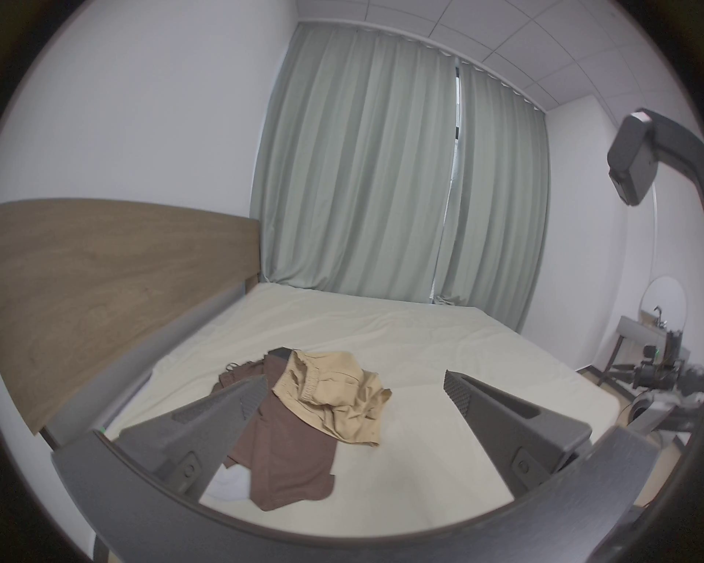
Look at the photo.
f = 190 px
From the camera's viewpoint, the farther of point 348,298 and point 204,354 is point 348,298.
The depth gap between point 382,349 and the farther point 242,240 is 10.1 inches.
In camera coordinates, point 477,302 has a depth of 65.9 inches.
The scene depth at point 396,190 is 51.9 inches.
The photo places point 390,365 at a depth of 26.7 inches.
